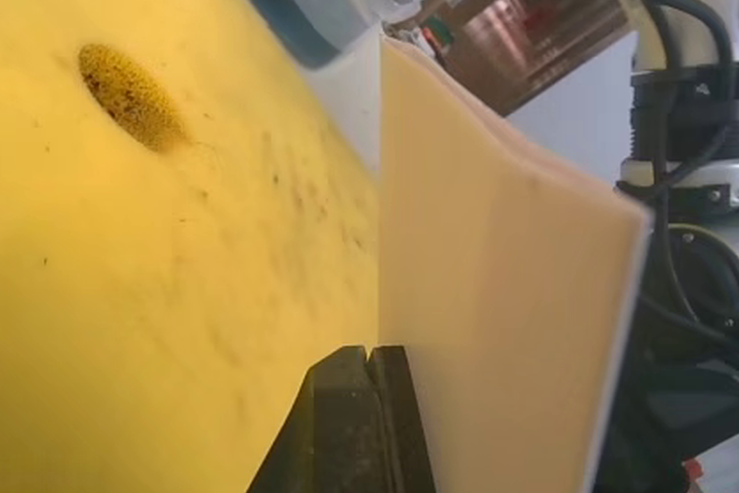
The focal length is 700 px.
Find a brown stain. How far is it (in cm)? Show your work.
Pixel: (133, 98)
Opposite edges: (83, 47), (179, 144)
Span in pixels = sqrt((179 - 83)**2 + (144 - 47)**2) = 136 px
Physical span ~ 4.0 cm
Depth = focal length * physical span / span in pixels = 700 * 4.0 / 136 = 20.6 cm
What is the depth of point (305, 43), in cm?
37.9
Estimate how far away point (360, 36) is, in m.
0.409
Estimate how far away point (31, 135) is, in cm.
17.3
